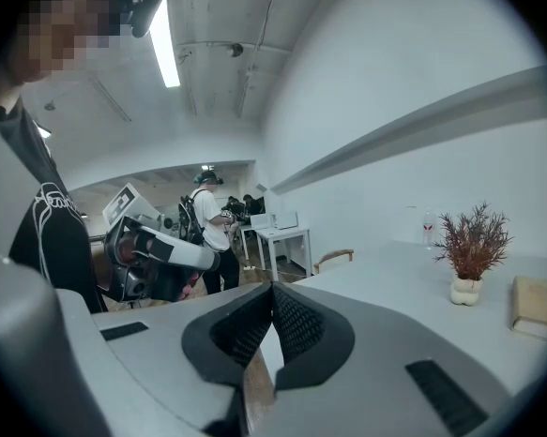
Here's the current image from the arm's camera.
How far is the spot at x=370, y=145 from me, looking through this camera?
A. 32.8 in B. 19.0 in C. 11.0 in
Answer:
A.
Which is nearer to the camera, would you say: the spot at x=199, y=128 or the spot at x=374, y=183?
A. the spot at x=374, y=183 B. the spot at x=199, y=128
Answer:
A.
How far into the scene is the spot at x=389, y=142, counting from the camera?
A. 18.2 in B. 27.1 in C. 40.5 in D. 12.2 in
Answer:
B.
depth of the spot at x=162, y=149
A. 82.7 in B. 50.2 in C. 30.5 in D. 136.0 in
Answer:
A.
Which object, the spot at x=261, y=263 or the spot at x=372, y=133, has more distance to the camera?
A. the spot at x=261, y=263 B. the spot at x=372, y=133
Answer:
A.
